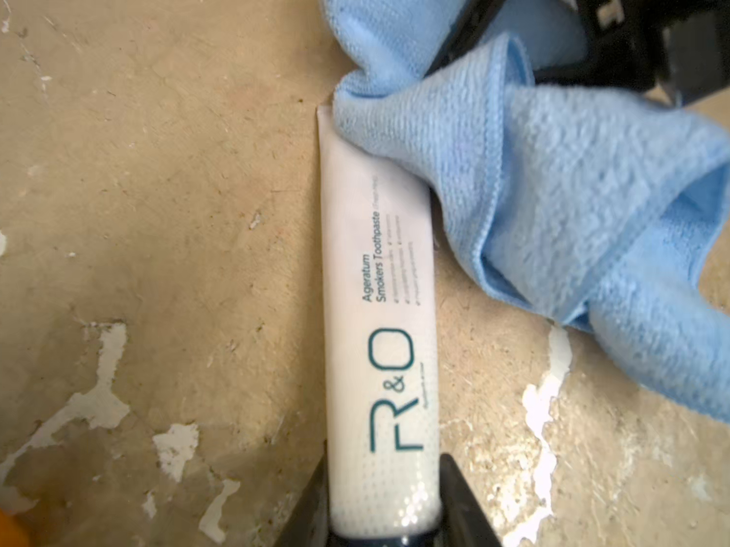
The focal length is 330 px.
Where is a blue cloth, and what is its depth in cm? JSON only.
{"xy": [584, 182], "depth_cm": 8.6}
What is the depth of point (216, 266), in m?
0.124
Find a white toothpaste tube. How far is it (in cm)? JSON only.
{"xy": [381, 367], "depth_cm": 8.4}
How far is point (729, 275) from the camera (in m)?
0.146
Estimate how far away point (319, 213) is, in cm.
13.5
